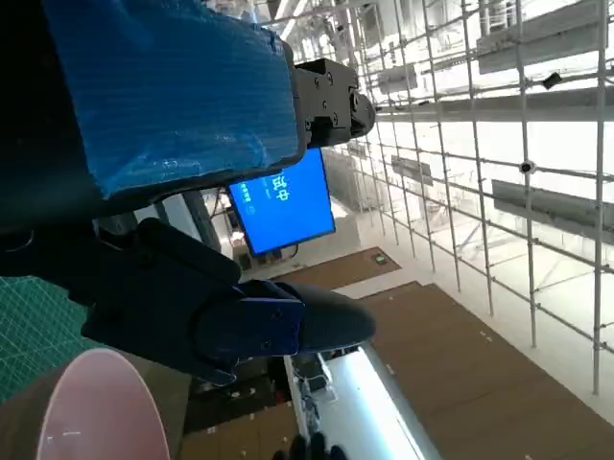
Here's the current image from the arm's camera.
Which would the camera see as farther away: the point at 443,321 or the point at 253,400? The point at 443,321, it's more distant.
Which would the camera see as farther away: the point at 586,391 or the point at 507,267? The point at 507,267, it's more distant.
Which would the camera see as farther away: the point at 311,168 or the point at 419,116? The point at 419,116, it's more distant.
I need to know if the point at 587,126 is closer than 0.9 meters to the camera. No.
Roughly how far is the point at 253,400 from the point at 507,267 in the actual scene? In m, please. Just about 2.42 meters.
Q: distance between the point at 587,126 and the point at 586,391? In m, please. Roughly 1.62 meters in a straight line.
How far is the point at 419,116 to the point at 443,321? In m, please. It comes to 2.13 meters.
